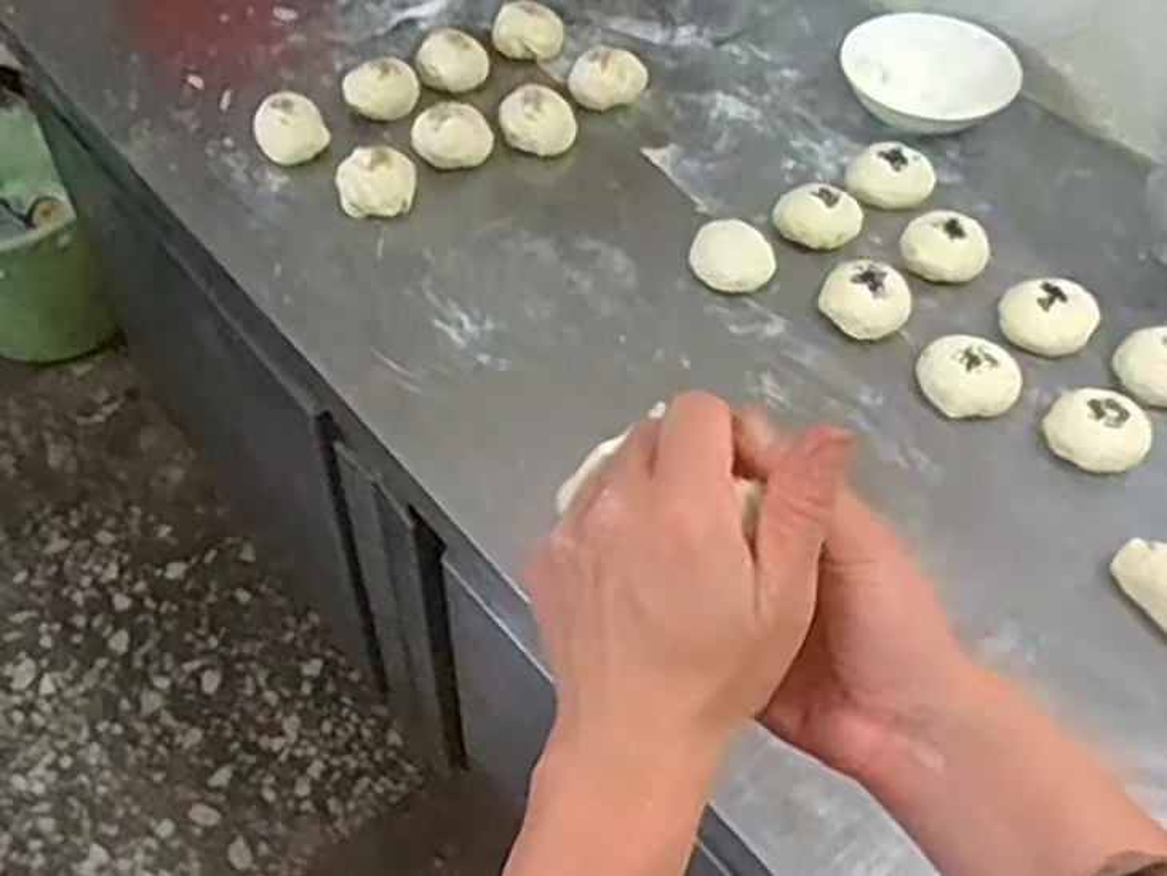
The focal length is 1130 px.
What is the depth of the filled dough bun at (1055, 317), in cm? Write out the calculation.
Endpoints: (997, 317), (1100, 317)
True size ~ 8.6 cm
Size in the image = 1100 - 997 = 103 px
Depth = focal length * true size / size in the image = 1130 * 8.6 / 103 = 94.3 cm
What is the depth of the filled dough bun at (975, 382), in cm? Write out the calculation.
Endpoints: (914, 377), (1022, 377)
True size ~ 8.5 cm
Size in the image = 1022 - 914 = 108 px
Depth = focal length * true size / size in the image = 1130 * 8.5 / 108 = 88.9 cm
